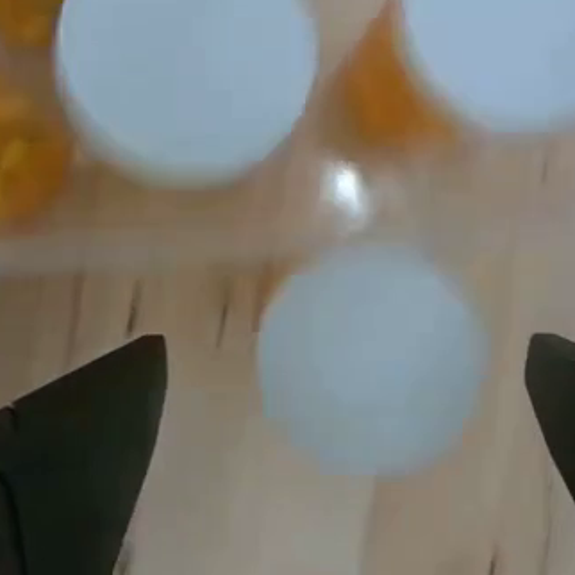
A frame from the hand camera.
distance from camera to the round white cap at <372, 334>:
11.0 centimeters.
breadth of the round white cap at <372, 334>:
4.4 centimeters.
